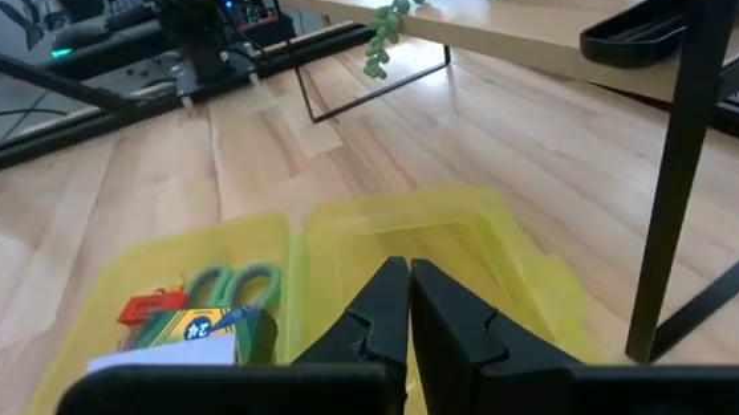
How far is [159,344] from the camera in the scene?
238mm

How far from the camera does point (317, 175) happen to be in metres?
0.421

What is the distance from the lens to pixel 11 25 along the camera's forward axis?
4.580m

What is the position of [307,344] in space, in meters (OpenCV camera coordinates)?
(-0.037, 0.080, 0.253)

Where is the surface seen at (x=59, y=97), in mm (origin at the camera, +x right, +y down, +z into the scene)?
(-500, -177, 679)

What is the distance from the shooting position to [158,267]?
32.6 cm

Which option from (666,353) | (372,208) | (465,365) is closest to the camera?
(465,365)

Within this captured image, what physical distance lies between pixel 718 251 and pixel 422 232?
18.2 centimetres

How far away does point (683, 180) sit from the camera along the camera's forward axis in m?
0.145

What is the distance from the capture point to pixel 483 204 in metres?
0.318

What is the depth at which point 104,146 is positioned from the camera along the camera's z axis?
0.614 meters

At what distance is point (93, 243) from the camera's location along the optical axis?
41.0 centimetres

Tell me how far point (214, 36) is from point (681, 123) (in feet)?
2.135

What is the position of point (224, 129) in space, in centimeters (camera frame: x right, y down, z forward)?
(-19.1, -10.4, 56.4)

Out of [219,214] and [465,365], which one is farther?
[219,214]

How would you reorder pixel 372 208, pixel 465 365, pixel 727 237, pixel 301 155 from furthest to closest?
pixel 301 155 → pixel 372 208 → pixel 727 237 → pixel 465 365

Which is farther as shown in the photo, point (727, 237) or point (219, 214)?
point (219, 214)

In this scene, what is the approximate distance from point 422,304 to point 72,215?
0.510m

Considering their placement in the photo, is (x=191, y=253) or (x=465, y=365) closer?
(x=465, y=365)

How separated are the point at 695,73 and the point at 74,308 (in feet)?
1.349

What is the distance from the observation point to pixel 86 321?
0.284 metres

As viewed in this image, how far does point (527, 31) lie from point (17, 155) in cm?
74.0

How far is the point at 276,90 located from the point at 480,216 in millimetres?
438
